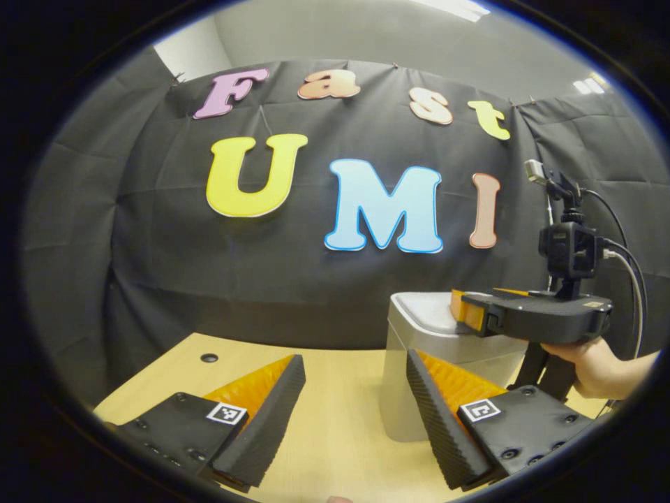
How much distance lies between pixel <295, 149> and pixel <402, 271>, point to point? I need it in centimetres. 58.3 centimetres.
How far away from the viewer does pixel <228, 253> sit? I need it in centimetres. 68.1 centimetres.
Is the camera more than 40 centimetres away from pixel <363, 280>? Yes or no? Yes.
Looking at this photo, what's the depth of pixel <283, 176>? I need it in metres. 0.675 metres.
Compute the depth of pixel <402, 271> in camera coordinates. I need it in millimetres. 706 millimetres.
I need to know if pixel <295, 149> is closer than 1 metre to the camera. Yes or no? Yes.
